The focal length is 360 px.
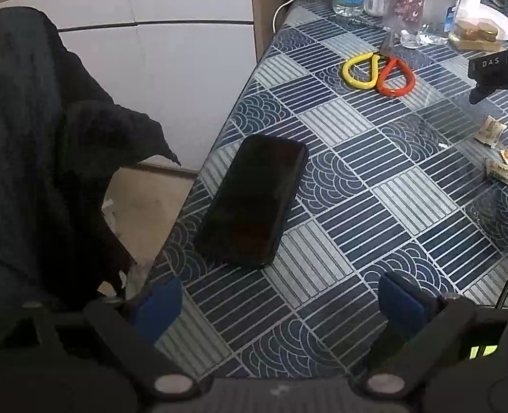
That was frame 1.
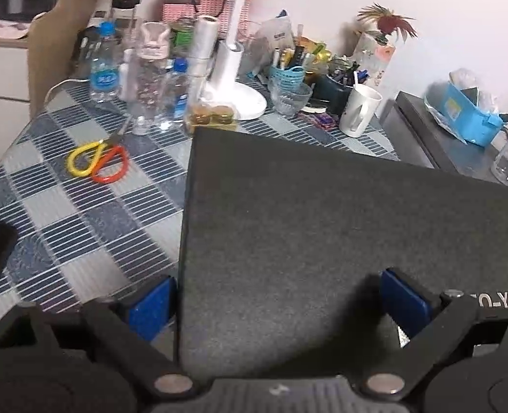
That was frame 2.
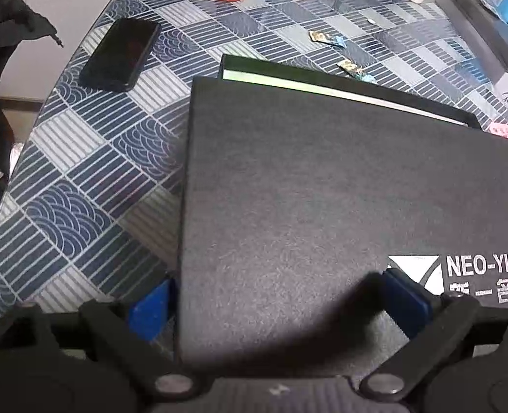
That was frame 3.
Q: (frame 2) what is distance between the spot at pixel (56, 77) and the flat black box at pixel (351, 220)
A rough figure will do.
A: They're about 924 millimeters apart.
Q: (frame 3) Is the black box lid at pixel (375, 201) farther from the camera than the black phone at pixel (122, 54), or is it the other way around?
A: The black phone lies farther out.
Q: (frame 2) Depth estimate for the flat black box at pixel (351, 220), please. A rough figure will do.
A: The flat black box at pixel (351, 220) sits about 161 millimeters away.
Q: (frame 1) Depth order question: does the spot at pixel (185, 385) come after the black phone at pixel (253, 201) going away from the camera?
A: No
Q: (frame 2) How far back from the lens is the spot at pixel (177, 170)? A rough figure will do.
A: 624 millimeters from the camera.
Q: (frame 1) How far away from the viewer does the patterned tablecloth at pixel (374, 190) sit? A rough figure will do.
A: It's 371 millimeters away.
